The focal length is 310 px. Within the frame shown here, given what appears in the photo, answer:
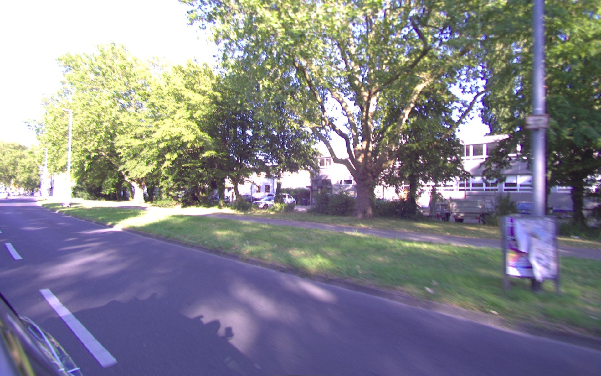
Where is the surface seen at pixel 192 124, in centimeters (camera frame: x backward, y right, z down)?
(-2305, -762, -444)

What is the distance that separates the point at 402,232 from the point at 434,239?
204 centimetres

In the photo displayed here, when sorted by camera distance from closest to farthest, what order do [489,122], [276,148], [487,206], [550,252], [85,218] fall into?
[550,252]
[85,218]
[487,206]
[276,148]
[489,122]

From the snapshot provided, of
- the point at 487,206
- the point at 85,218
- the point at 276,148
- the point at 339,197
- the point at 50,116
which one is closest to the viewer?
the point at 85,218

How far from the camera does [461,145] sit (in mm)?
16872

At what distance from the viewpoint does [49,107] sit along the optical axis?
34612mm

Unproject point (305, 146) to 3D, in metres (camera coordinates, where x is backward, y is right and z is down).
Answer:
(-27.86, 0.86, -3.48)

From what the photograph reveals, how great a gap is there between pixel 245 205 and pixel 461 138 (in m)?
18.4

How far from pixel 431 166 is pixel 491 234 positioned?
6.26 metres

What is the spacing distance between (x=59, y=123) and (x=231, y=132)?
71.4 feet

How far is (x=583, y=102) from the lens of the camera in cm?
985

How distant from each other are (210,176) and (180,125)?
7.55 metres

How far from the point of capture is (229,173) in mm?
28785

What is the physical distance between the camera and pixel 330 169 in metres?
47.2

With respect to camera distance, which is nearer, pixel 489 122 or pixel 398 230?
pixel 398 230

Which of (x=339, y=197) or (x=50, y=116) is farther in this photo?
(x=50, y=116)

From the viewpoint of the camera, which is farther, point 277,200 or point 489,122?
point 489,122

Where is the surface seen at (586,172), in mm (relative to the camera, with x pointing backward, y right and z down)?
(-13940, 12990, -622)

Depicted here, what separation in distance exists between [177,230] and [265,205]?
21245mm

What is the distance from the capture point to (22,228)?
11.0m

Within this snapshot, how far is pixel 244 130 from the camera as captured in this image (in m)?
32.7

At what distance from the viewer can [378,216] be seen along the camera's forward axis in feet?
56.7

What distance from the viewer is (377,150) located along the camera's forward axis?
1887cm
